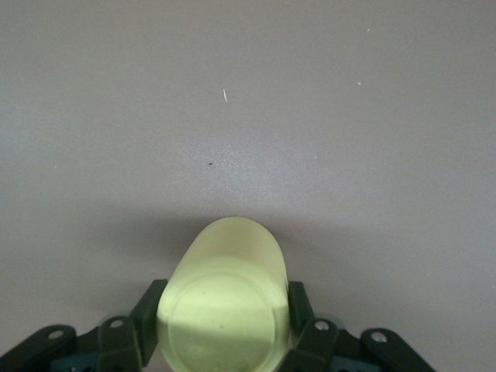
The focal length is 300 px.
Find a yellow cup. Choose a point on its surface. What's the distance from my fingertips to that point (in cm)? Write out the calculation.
Where the fingertips would meet: pixel (230, 296), depth ≈ 16.4 cm
Yellow cup: pixel (222, 313), depth ≈ 12.1 cm
Ahead = object depth − fingertip depth = 12.1 − 16.4 = -4.3 cm
Right of the fingertips ≈ 0.0 cm
Down from the fingertips ≈ -0.9 cm
Distance = √(ahead² + right² + down²) = √((-4.3)² + 0.0² + (-0.9)²) = 4.4 cm
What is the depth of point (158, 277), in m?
0.21
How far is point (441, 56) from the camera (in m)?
0.21
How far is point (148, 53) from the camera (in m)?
0.21
